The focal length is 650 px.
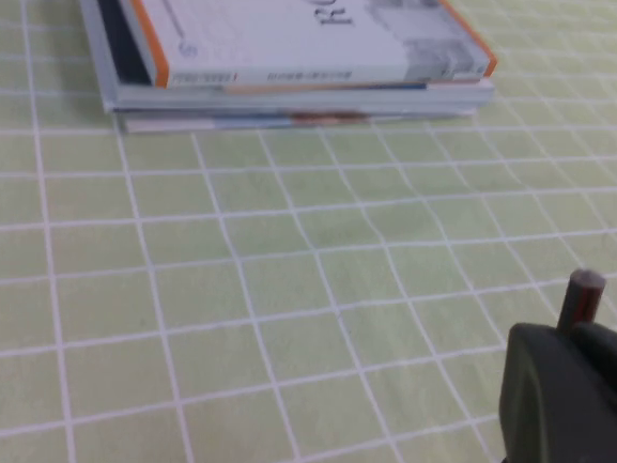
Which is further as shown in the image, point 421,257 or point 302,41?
point 302,41

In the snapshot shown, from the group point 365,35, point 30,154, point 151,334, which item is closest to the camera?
point 151,334

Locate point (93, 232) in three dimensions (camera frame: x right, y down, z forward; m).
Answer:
(-0.118, 0.001, 0.359)

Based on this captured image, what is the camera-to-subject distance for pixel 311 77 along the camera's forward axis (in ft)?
1.422

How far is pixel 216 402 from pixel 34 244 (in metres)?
0.130

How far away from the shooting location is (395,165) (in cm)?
47.0

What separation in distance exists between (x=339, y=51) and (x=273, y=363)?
0.226m

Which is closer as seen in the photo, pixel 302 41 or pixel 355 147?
pixel 302 41

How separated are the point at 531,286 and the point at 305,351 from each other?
0.165 m

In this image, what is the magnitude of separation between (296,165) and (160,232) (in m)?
0.114

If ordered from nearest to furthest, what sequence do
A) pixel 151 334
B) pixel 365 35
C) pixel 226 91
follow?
pixel 151 334
pixel 226 91
pixel 365 35

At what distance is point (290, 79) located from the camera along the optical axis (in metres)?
0.428

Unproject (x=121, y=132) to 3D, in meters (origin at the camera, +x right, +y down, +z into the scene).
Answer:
(-0.121, -0.064, 0.421)

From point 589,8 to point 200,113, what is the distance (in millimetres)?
558

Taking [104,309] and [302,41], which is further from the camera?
[302,41]

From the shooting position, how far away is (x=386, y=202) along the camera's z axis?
0.436 m

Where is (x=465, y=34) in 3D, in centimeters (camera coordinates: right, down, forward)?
(12.2, -15.3, 50.6)

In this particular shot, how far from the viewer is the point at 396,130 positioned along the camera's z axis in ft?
1.639

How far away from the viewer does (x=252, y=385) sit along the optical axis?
1.041 feet

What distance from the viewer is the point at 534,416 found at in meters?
0.096

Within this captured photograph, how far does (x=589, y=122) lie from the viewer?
1.904 feet

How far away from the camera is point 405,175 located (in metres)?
0.464

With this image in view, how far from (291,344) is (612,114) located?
42.3 centimetres
